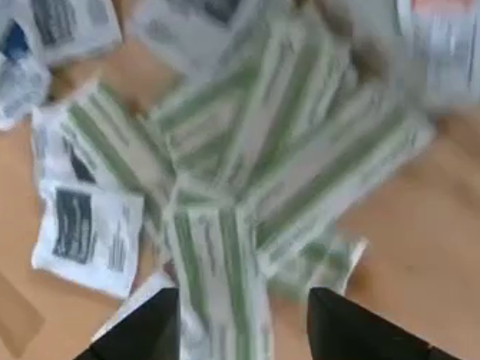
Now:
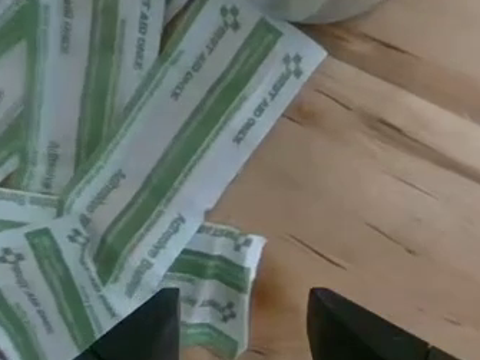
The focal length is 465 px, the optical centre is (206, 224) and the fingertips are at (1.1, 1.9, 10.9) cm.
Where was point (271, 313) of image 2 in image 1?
[363, 294]
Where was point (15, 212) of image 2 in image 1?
[208, 193]
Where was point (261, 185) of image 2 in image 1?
[372, 210]
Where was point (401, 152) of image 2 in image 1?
[472, 208]
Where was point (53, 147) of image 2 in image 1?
[241, 157]
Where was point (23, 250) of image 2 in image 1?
[214, 219]
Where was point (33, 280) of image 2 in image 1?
[215, 239]
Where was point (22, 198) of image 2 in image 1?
[215, 185]
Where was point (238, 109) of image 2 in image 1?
[368, 158]
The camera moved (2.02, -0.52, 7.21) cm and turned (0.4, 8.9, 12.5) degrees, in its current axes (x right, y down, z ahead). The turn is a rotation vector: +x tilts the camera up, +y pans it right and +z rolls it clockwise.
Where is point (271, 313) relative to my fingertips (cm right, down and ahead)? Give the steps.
Match in image 1: (363, 294)
Lens distortion: small
With the camera's turn undone = (363, 294) rotated by (-0.4, -8.9, -12.5) degrees = (298, 268)
Parallax in y = 268 - 313 = -45 px
Pixels from centre = 268 - 224 = 44 px
Depth = (focal length * move down - pixels from centre * move ahead) / parallax = (465 * (-0.52) - 44 * 7.21) / (-45) = (-241.8 - 317.24) / (-45) = -559.04 / (-45) = 12.4 cm
Right of the camera = (x - centre x) * depth / focal length = (271 - 206) * 12.4 / 465 = 1.7 cm
Down from the camera = (y - centre y) * depth / focal length = (313 - 224) * 12.4 / 465 = 2.4 cm
From the fingertips = (right, down, depth) - fingertips = (1.7, 2.4, 12.4) - (1.1, 1.9, 10.9) = (0.6, 0.5, 1.5) cm
Between the fingers? maybe
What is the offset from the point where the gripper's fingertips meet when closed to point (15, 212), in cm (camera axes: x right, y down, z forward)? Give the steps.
Match in image 1: (208, 193)
Lens distortion: small
With the camera's turn undone = (208, 193) rotated by (-0.4, -8.9, -12.5) degrees = (129, 204)
Parallax in x = 129 - 15 = 114 px
Pixels from centre = 129 - 206 = -77 px
Depth = (focal length * move right - pixels from centre * move ahead) / parallax = (465 * 2.02 - (-77) * 7.21) / 114 = (939.3 - (-555.17)) / 114 = 1494.47 / 114 = 13.1 cm
Right of the camera = (x - centre x) * depth / focal length = (15 - 206) * 13.1 / 465 = -5.4 cm
Down from the camera = (y - centre y) * depth / focal length = (212 - 224) * 13.1 / 465 = -0.3 cm
From the fingertips = (right, down, depth) - fingertips = (-5.4, -0.3, 13.1) - (1.1, 1.9, 10.9) = (-6.5, -2.2, 2.2) cm
Between the fingers? no
